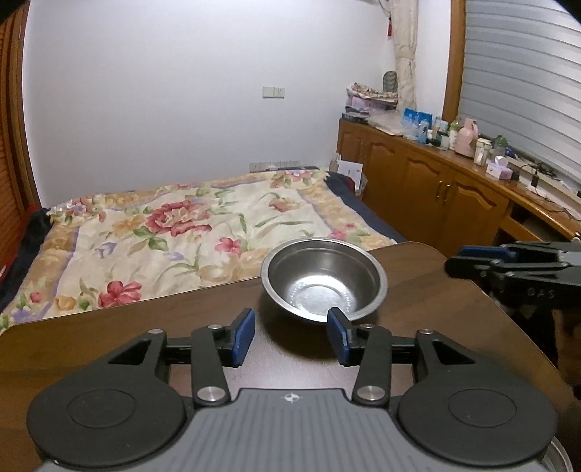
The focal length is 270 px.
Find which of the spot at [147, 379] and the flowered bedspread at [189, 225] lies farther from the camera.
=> the flowered bedspread at [189, 225]
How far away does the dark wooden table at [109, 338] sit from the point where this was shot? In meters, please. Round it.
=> 0.21 meters
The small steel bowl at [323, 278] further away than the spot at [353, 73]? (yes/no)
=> no
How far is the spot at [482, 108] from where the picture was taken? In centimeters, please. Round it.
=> 119 centimeters
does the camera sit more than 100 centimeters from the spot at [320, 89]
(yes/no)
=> yes
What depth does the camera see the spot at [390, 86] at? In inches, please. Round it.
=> 70 inches
